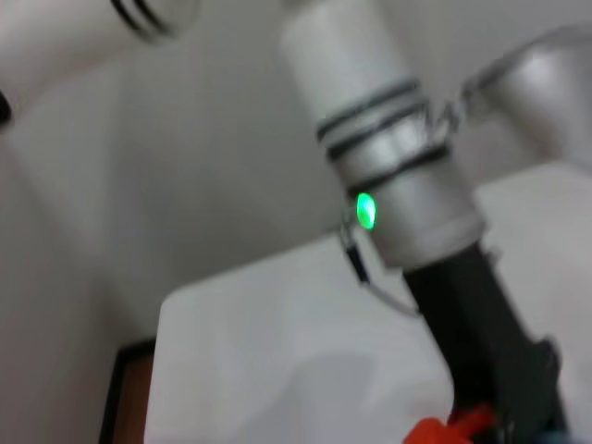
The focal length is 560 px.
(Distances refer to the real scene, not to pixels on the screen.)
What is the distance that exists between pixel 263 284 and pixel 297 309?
87 millimetres

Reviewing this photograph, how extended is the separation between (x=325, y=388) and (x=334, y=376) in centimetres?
1.5

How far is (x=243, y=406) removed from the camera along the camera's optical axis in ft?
1.71

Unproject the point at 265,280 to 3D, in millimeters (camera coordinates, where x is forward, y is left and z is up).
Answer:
(717, 48, -74)

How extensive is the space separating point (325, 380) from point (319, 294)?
0.484 ft

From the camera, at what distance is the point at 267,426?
1.599 ft

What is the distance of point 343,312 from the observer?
23.76 inches

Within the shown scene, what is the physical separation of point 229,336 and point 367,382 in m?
0.19

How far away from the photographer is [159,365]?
621 millimetres

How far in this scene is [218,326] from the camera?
0.65 m

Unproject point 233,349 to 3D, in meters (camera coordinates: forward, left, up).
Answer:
(0.606, 0.074, -0.136)

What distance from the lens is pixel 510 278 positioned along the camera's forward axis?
0.57 m

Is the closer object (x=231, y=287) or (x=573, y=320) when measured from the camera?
(x=573, y=320)

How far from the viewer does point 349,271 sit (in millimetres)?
674

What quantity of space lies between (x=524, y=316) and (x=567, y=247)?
0.396ft

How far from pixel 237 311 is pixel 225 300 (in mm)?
38

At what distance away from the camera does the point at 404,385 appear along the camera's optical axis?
479 millimetres

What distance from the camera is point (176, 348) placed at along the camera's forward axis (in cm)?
64.1

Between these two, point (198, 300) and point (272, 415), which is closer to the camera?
point (272, 415)

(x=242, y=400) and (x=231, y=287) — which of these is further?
(x=231, y=287)

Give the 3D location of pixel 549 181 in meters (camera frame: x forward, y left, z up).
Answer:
(0.727, -0.319, 0.054)
